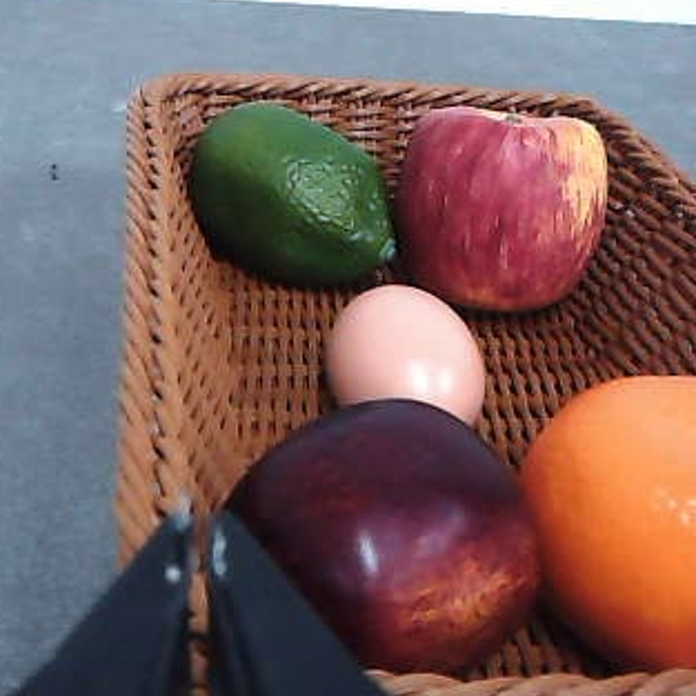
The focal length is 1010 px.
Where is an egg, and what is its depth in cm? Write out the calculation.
Pixel: (403, 350)
Edge pixels: (328, 338), (483, 364)
Size in the image = sqrt((483 - 328)**2 + (364 - 338)**2) = 157 px
Actual size ~ 4.5 cm
Depth = focal length * actual size / size in the image = 1010 * 4.5 / 157 = 28.9 cm
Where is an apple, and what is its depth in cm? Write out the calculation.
Pixel: (503, 207)
Edge pixels: (397, 201), (602, 221)
Size in the image = sqrt((602 - 397)**2 + (221 - 201)**2) = 206 px
Actual size ~ 6.8 cm
Depth = focal length * actual size / size in the image = 1010 * 6.8 / 206 = 33.3 cm
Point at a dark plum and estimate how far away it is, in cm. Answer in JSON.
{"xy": [401, 530], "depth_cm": 19.9}
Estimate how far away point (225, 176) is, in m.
0.362
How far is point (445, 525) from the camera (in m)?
0.201
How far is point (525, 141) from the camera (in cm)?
33.0
